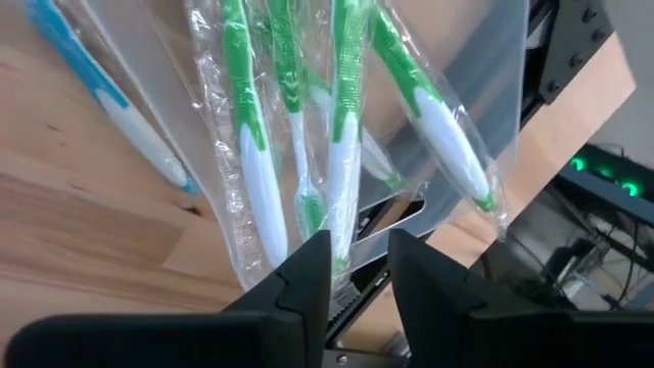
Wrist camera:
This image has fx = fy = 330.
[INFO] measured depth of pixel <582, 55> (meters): 0.217
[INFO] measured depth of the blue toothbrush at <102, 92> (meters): 0.143
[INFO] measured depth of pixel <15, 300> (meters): 0.184
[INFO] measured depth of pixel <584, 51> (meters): 0.216
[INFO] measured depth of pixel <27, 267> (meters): 0.178
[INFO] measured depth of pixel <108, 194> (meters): 0.174
